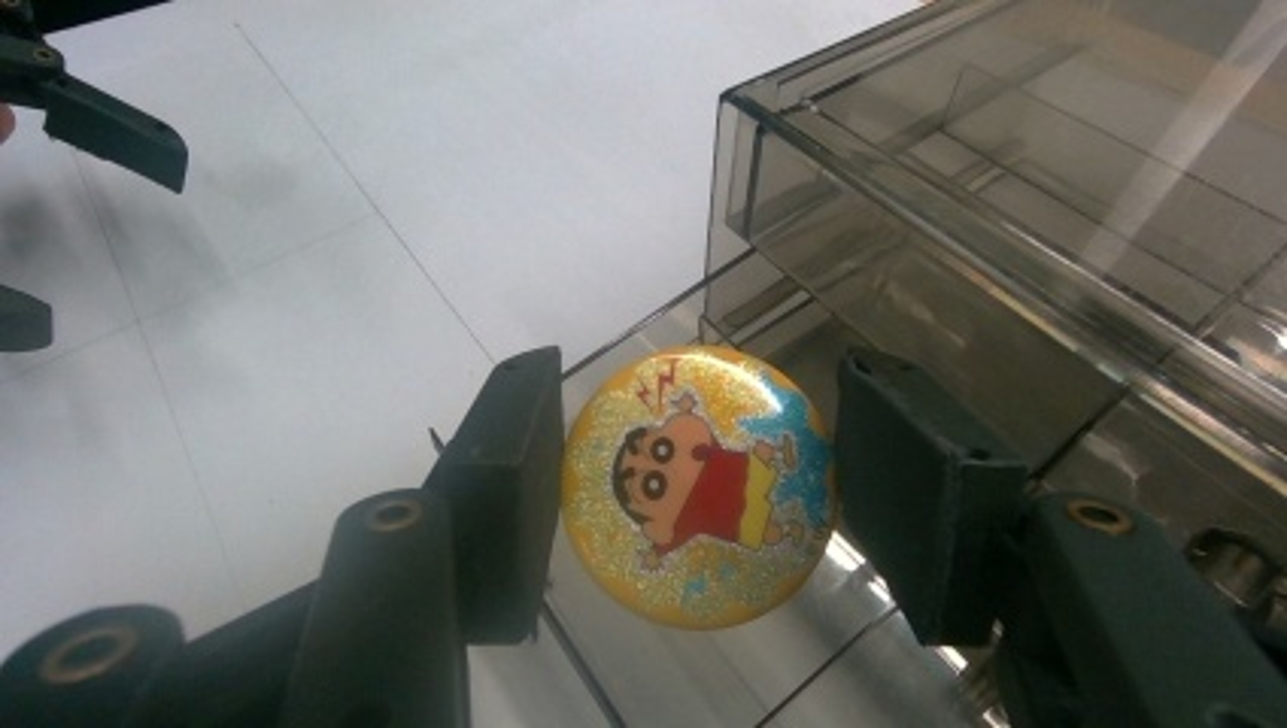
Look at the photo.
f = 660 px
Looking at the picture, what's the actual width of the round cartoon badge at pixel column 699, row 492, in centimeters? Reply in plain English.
The breadth of the round cartoon badge at pixel column 699, row 492 is about 3.5 cm.

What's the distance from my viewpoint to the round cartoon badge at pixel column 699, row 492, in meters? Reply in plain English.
The round cartoon badge at pixel column 699, row 492 is at a depth of 0.085 m.

